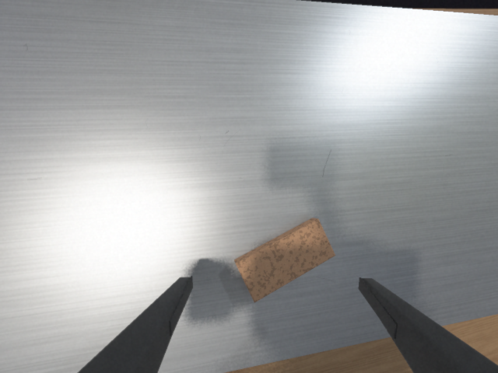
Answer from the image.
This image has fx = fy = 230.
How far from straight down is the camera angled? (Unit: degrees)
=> 10
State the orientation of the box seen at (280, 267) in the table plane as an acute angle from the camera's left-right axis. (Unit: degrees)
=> 26
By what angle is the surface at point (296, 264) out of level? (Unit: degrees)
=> 0
